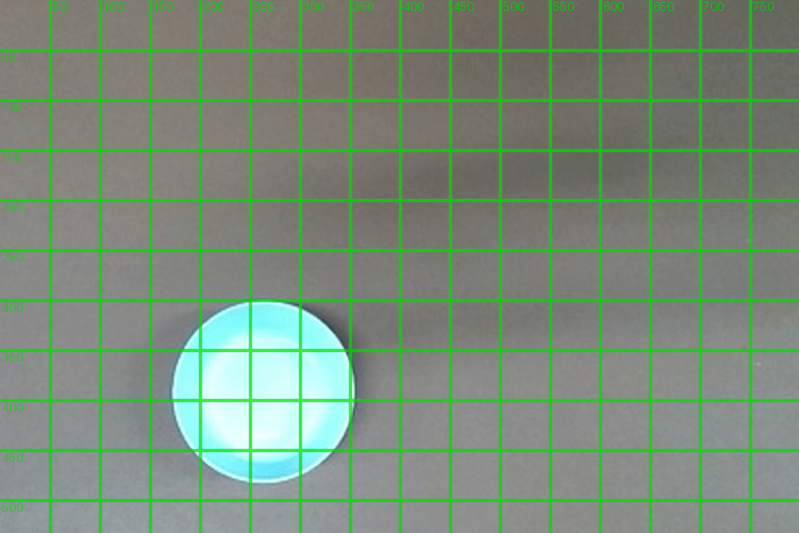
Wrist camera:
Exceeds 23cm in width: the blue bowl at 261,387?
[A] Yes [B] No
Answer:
B
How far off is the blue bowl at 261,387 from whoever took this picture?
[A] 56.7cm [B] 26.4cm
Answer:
A
